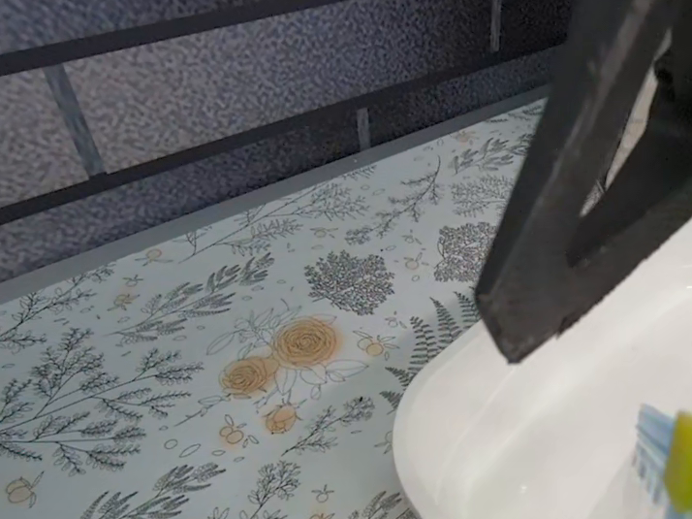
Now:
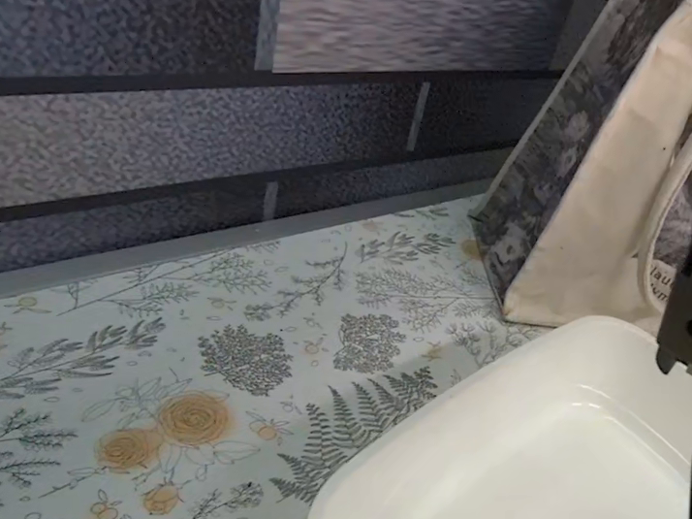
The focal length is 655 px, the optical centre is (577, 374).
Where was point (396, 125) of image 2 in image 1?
[475, 24]
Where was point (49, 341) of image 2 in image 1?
[174, 287]
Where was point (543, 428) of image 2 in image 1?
[660, 316]
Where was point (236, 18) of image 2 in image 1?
out of view
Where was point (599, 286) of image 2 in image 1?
out of view
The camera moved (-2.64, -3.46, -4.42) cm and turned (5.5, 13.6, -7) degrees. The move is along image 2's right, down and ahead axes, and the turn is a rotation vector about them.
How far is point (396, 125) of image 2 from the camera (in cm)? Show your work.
Same point in image 1: (475, 24)
Lens distortion: small, but non-square pixels can throw off triangulation
Depth by eye ~ 64.6 cm
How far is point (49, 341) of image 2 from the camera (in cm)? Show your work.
Same point in image 1: (174, 287)
Lens distortion: small
Without the rotation = (174, 287) rotated by (-5.5, -13.6, 7) degrees = (-61, 271)
Shift in x = -61 - 49 = -110 px
Pixels from centre = -61 - 577 = -638 px
Depth = (focal length * move right - pixels from centre * move ahead) / shift = (655 * (-2.64) - (-638) * (-4.42)) / (-110) = (-1729.2 - 2819.96) / (-110) = -4549.16 / (-110) = 41.4 cm
